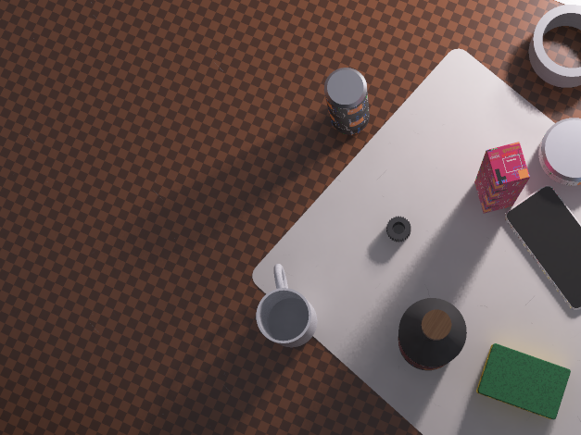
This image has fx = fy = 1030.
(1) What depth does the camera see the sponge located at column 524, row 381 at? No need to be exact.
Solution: 1.3 meters
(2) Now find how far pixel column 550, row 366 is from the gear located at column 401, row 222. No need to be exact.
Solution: 0.3 meters
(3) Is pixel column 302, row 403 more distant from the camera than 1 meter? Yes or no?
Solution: yes
